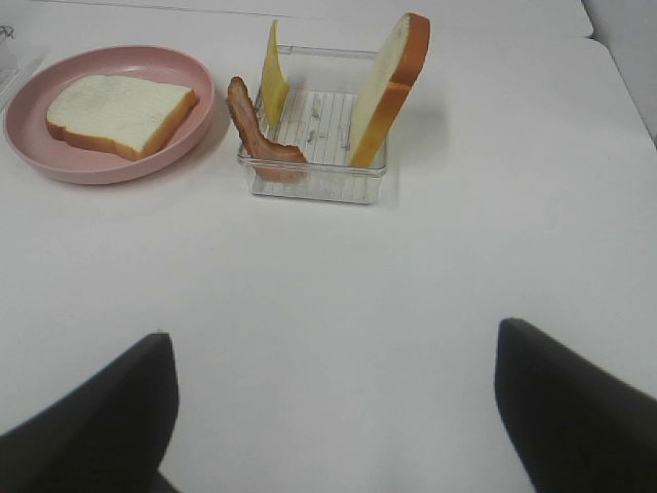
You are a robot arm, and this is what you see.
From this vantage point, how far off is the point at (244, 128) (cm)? The point at (244, 128) sits about 44.5 cm away.
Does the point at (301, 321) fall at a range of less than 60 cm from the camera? Yes.
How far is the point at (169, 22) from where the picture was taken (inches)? It's about 26.3 in away.
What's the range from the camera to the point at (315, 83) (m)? I'd estimate 0.579 m.
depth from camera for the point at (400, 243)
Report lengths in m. That's 0.441 m.
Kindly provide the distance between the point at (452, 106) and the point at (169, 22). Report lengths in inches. roughly 15.0 in
